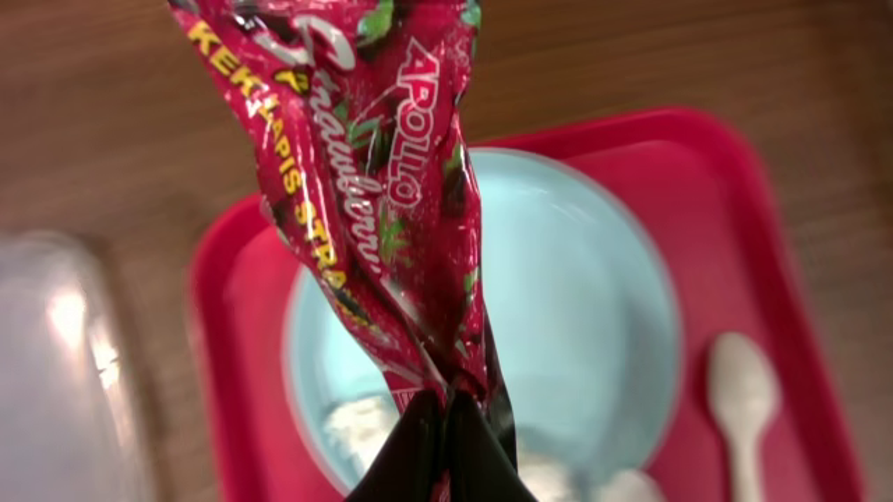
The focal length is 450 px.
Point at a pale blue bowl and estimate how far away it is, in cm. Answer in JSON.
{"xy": [578, 292], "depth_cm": 23.6}
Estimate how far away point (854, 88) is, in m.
0.268
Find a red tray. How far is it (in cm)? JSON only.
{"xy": [662, 155], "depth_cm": 25.1}
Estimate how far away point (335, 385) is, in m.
0.225
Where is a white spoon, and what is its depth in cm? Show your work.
Pixel: (743, 384)
Edges: (715, 418), (772, 415)
Size in pixels = sqrt((772 - 715)^2 + (418 - 415)^2) = 57 px
True size ≈ 3.0 cm
Distance from the camera = focal length * true size / size in pixels = 450 * 3.0 / 57 = 23.7 cm
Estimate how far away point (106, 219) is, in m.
0.232
